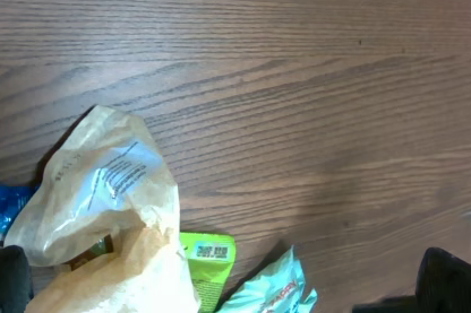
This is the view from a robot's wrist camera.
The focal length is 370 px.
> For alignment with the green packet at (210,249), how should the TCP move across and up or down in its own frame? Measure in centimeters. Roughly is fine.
Shift 1 cm to the left and 17 cm down.
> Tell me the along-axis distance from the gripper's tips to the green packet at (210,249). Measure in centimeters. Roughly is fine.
Around 18 cm to go.
